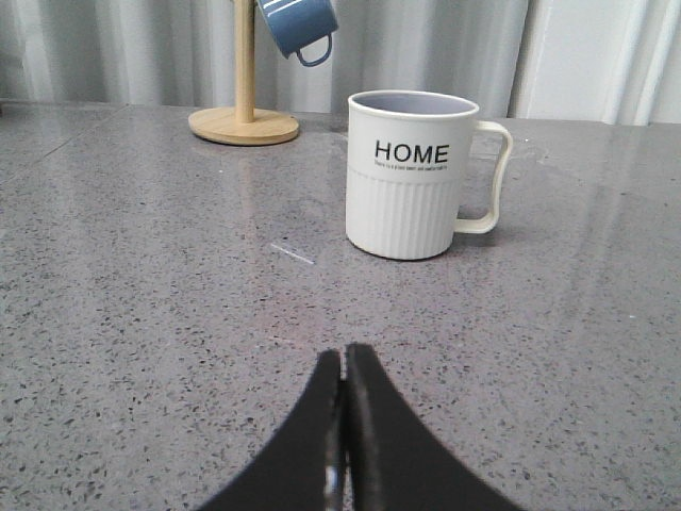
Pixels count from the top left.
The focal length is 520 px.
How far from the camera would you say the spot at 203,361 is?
Approximately 25.2 centimeters.
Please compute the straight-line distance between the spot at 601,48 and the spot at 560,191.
Approximately 37.3 centimeters.
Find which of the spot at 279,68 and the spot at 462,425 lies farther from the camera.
The spot at 279,68.
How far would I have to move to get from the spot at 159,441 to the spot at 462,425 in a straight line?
Approximately 12.4 centimeters.
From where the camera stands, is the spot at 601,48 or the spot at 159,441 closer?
The spot at 159,441.
